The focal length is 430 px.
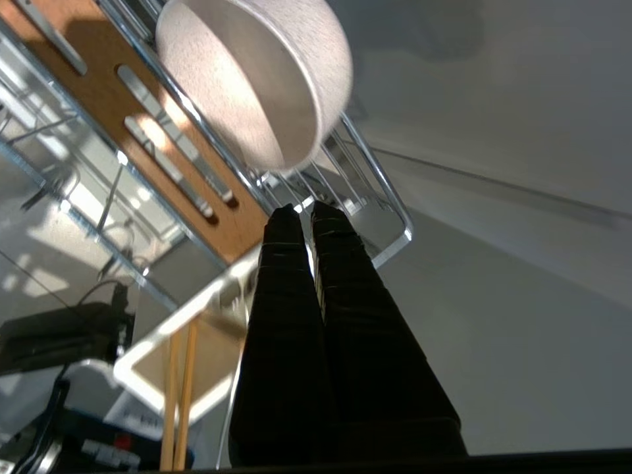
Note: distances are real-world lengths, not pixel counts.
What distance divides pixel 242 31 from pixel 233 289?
0.554 feet

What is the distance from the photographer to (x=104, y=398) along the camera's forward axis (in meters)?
0.63

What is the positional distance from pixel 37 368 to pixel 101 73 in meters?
0.53

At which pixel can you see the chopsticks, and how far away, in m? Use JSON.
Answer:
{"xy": [171, 395], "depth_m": 0.305}

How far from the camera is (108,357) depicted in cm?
62.8

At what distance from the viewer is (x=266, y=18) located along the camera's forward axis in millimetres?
230

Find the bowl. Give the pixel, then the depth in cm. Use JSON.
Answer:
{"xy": [255, 79], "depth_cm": 28.4}

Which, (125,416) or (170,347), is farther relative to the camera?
(125,416)

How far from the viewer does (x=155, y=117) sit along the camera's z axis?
0.890 ft

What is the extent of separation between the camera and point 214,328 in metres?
0.32

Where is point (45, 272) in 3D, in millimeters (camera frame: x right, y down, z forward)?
(-512, 68, 757)

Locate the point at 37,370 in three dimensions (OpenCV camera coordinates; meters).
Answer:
(-0.413, 0.199, 0.588)

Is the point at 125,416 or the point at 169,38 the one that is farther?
the point at 125,416

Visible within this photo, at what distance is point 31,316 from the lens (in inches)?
30.85

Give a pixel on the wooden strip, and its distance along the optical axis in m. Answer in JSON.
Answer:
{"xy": [144, 125], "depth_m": 0.271}

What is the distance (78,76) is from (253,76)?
109mm

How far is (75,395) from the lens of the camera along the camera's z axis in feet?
2.02

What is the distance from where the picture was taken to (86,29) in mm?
246

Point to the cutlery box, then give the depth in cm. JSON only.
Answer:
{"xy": [149, 368], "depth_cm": 30.4}

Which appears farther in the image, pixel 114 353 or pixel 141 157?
pixel 114 353

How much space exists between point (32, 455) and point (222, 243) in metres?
0.62
